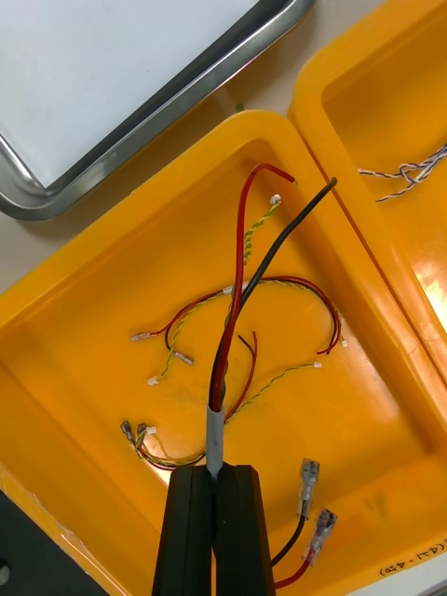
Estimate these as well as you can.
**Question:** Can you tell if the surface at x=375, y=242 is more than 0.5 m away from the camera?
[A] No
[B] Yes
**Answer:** [A]

